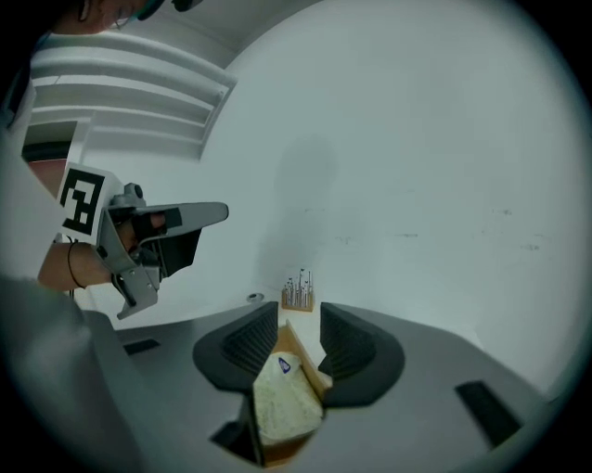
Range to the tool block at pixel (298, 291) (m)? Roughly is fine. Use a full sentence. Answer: From the lens, the tool block at pixel (298, 291) is about 0.42 metres away.
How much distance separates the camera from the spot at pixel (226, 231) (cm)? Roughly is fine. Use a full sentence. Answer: The spot at pixel (226, 231) has a depth from the camera of 72 centimetres.
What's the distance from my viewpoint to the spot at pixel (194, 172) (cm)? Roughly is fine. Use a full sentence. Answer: Measured from the camera, the spot at pixel (194, 172) is 90 centimetres away.
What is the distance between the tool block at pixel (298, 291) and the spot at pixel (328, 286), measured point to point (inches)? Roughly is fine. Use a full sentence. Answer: The 3D distance between the tool block at pixel (298, 291) and the spot at pixel (328, 286) comes to 4 inches.
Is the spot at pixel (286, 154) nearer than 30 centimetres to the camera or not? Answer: no
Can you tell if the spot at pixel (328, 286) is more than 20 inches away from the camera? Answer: no
